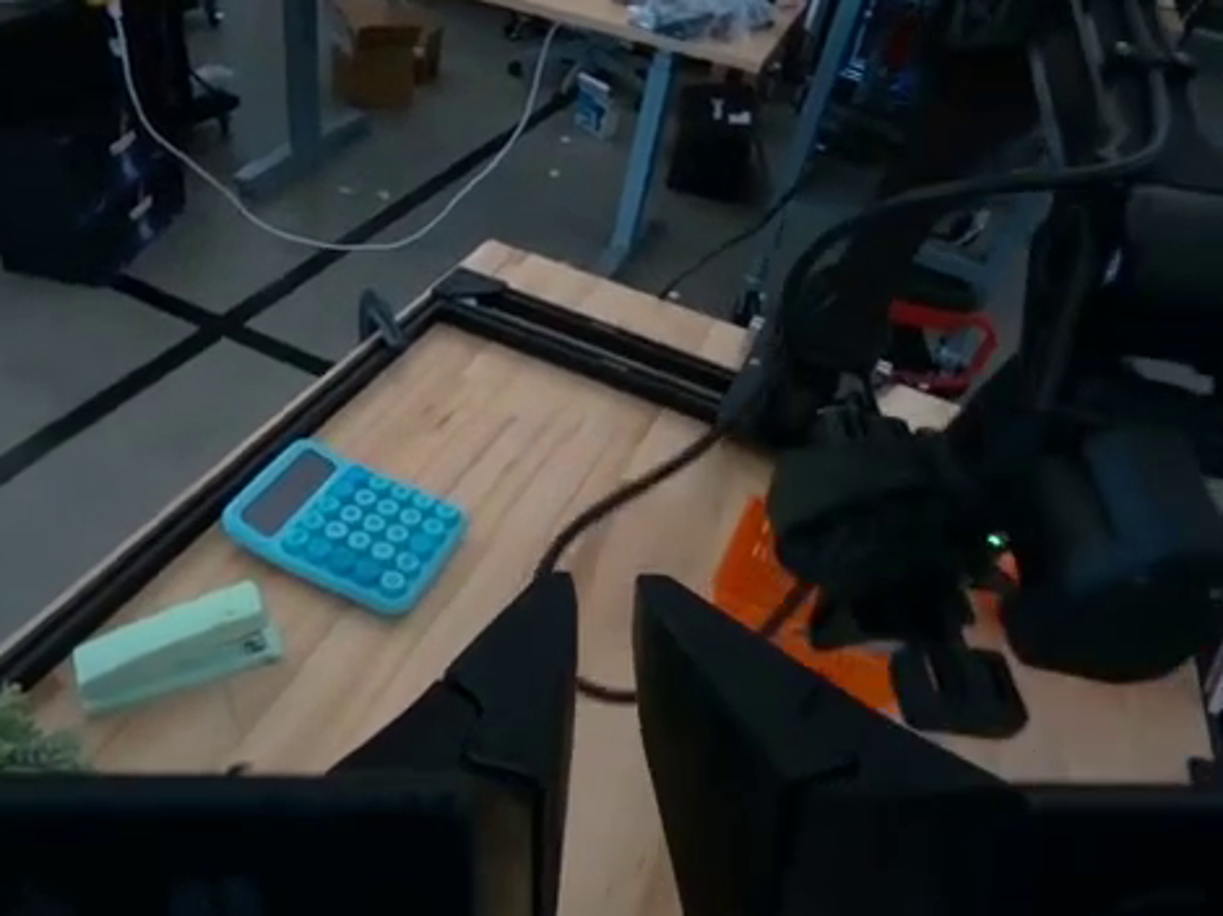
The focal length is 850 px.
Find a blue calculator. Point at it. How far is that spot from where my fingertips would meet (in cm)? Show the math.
Where the fingertips would meet: pixel (616, 623), depth ≈ 11.0 cm
Blue calculator: pixel (329, 519), depth ≈ 61.7 cm
Forward = object depth - fingertip depth = 61.7 - 11.0 = 50.7 cm
Right of the fingertips ≈ -16.3 cm
Down from the fingertips ≈ 1.3 cm
Distance = √(forward² + right² + down²) = √(50.7² + (-16.3)² + 1.3²) = 53.3 cm
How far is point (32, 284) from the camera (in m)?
2.27
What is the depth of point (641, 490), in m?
0.70
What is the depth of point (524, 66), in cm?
407.4
